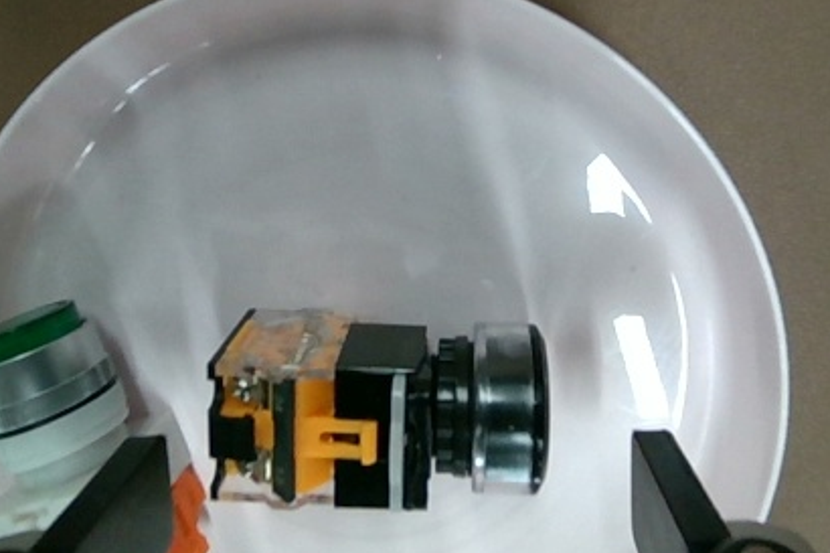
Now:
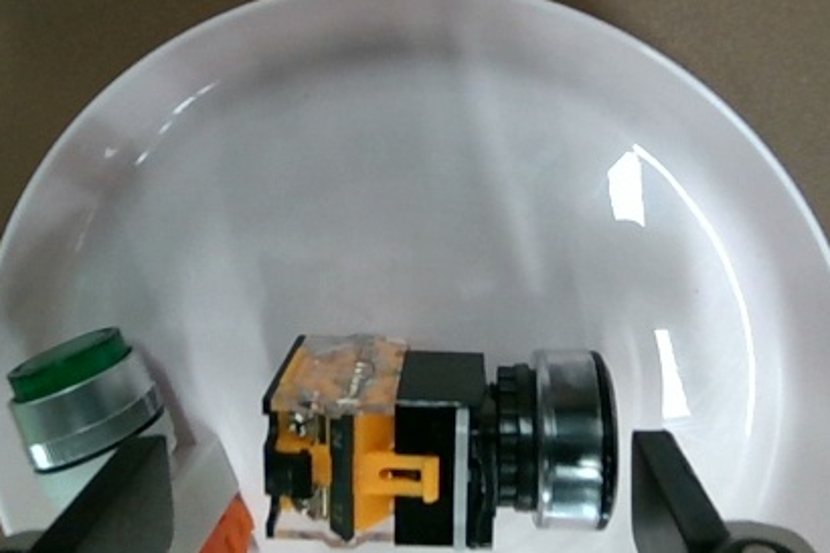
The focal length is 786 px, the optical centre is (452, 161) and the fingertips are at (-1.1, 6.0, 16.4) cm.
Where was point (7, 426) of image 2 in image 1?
out of view
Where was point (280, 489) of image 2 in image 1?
[225, 452]
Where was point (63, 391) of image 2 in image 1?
[15, 358]
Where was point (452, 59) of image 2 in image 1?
[398, 43]
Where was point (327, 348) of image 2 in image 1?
[276, 320]
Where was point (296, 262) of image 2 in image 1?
[249, 237]
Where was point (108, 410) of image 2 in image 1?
[59, 377]
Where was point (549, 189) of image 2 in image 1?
[498, 174]
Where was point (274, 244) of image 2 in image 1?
[227, 219]
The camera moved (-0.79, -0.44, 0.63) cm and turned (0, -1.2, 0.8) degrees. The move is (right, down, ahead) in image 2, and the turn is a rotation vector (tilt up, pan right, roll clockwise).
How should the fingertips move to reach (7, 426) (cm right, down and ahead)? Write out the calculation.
Same point in image 1: out of view, so can't triangulate
Estimated depth ≈ 16.6 cm
Right of the camera = (x − centre x) × depth / focal length = (7 − 452) × 16.6 / 786 = -9.4 cm
Down from the camera = (y − centre y) × depth / focal length = (426 − 161) × 16.6 / 786 = 5.6 cm
Offset = (right, down, depth) − fingertips = (-9.4, 5.6, 16.6) − (-1.1, 6.0, 16.4) = (-8.3, -0.4, 0.2) cm
Would the fingertips close on that exact spot? no
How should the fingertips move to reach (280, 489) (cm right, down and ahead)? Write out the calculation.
Same point in image 1: (225, 452)
Lens distortion: small
Without the rotation = (225, 452) rotated by (0, 1.2, -0.8) degrees = (247, 453)
Disparity in y = 453 − 489 = -36 px
Pixels from centre = 453 − 161 = 292 px
Depth = (focal length × move down − pixels from centre × move ahead) / disparity = (786 × (-0.44) − 292 × 0.63) / (-36) = (-345.84 − 183.96) / (-36) = -529.8 / (-36) = 14.7 cm
Right of the camera = (x − centre x) × depth / focal length = (280 − 452) × 14.7 / 786 = -3.2 cm
Down from the camera = (y − centre y) × depth / focal length = (489 − 161) × 14.7 / 786 = 6.1 cm
Offset = (right, down, depth) − fingertips = (-3.2, 6.1, 14.7) − (-1.1, 6.0, 16.4) = (-2.1, 0.1, -1.7) cm
Would the fingertips close on that exact spot? maybe
